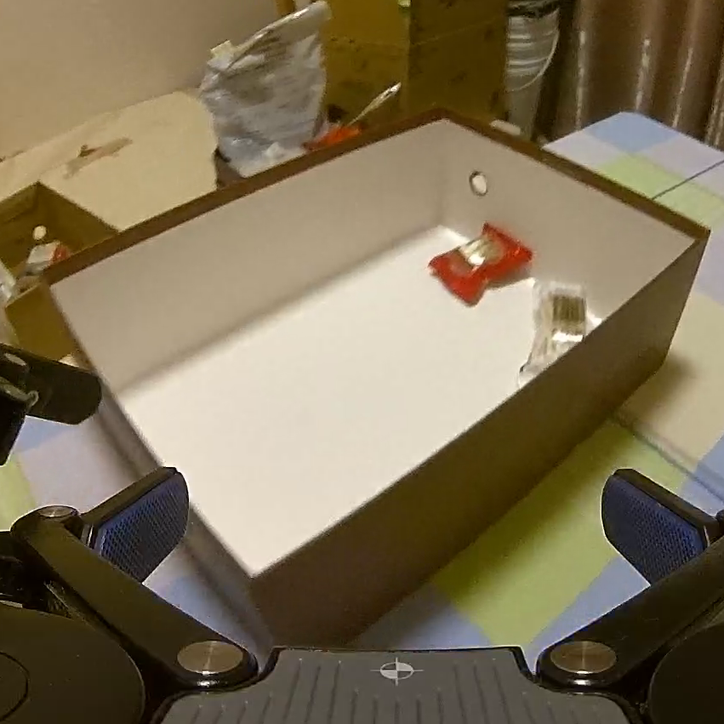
(1) Would the horizontal pixel coordinate of the centre be larger than that of the red snack packet at (480, 261)?
Solution: no
(2) Suppose a fan blew on the red snack packet at (480, 261) from the side that faces away from the centre of the picture. Which way would it get pushed, left or right?
Solution: left
